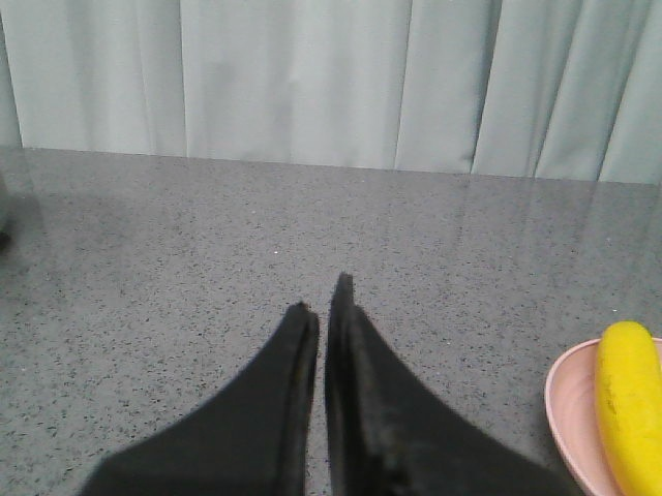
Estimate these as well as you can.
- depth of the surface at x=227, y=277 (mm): 481
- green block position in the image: Not visible
